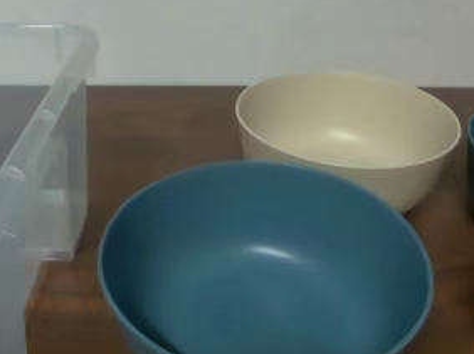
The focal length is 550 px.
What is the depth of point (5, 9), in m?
0.54
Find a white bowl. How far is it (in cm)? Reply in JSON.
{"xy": [350, 124], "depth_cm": 48.7}
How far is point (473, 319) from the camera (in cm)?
32.0
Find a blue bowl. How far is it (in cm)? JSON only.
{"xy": [268, 277], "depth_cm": 35.0}
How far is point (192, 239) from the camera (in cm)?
34.5
